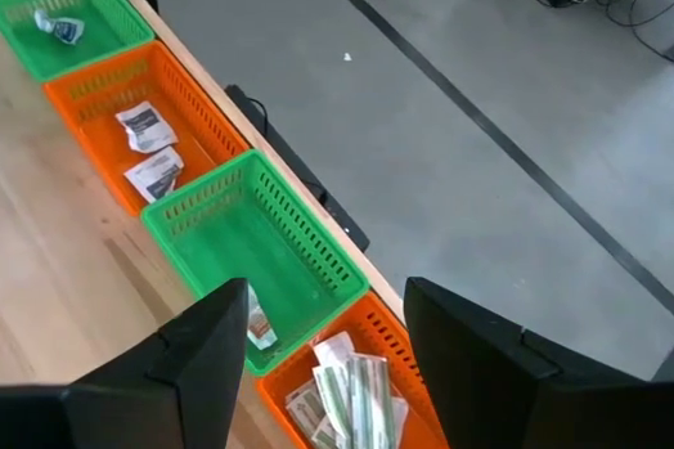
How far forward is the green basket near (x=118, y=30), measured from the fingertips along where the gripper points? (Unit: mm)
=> About 383 mm
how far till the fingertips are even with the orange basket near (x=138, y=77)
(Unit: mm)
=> About 329 mm
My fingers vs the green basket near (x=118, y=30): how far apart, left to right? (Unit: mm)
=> Left: 195 mm
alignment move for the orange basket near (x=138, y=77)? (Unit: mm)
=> Left: 162 mm / up: 45 mm
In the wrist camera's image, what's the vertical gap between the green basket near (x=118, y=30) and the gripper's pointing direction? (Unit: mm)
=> Up: 91 mm
